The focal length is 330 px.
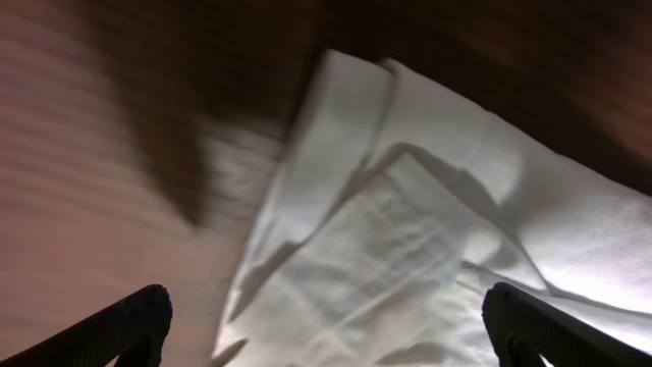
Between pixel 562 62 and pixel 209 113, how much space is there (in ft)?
0.312

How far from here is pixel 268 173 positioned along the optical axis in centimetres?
10.1

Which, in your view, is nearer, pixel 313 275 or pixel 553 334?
pixel 553 334

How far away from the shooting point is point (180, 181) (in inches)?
3.97

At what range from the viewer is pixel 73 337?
0.062 metres

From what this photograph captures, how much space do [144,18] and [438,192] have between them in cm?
8.1

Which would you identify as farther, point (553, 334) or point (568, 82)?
point (568, 82)

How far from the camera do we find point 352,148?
76mm

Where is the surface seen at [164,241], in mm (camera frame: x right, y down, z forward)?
(-57, 20, 114)

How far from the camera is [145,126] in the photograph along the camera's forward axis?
0.090m

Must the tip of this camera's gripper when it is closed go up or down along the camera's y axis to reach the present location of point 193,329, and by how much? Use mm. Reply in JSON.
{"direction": "down", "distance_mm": 30}

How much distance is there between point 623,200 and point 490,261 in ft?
0.127

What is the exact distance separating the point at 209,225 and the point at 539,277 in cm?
10.5

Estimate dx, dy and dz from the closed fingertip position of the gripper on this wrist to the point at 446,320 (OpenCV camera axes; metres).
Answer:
(0.037, 0.008, 0.006)

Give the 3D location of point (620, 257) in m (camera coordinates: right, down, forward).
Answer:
(0.083, 0.021, 0.093)

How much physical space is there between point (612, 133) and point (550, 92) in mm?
28

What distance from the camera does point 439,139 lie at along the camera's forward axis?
0.245 ft

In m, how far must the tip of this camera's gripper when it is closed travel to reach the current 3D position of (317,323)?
0.008

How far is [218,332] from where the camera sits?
0.146 meters

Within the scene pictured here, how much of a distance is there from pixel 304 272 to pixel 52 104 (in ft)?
0.262

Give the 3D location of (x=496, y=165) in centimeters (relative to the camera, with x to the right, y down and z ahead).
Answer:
(4.1, -0.5, 8.0)

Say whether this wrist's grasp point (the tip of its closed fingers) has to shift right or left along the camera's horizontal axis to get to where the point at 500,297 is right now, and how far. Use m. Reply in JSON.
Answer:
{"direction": "right", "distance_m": 0.047}

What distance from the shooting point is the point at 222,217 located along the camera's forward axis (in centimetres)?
11.0

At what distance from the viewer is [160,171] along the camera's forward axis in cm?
9.9
